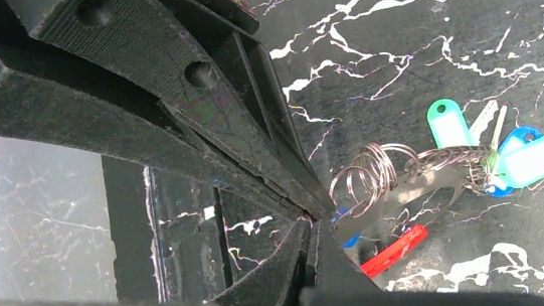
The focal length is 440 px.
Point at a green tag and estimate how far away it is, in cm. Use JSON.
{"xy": [542, 157], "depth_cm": 25.6}
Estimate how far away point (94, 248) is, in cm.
41.1
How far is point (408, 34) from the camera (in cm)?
30.8
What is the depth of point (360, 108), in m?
0.32
